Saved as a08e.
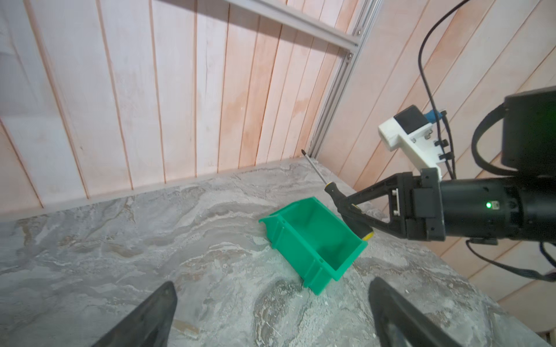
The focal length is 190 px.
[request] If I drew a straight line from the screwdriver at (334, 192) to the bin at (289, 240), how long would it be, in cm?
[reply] 14.3 centimetres
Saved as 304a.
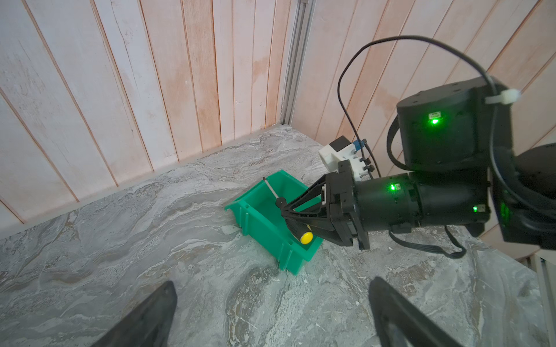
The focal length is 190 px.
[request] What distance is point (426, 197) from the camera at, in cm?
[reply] 18.2 centimetres
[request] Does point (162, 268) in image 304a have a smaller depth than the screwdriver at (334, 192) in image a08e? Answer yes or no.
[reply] no
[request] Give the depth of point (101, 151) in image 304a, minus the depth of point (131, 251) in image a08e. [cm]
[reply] 5.1 centimetres
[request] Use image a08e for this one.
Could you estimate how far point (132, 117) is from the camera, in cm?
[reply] 36.9 centimetres
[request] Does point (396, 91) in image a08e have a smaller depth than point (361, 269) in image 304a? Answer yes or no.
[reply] no
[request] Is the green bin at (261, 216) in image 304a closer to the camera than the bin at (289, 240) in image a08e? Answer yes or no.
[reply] yes
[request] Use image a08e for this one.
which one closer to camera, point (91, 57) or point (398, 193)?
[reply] point (398, 193)
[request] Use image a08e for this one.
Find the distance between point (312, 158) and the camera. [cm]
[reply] 74.2 centimetres
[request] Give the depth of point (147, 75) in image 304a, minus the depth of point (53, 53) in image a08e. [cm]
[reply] 9.9 centimetres
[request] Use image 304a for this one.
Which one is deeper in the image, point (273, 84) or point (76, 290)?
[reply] point (273, 84)
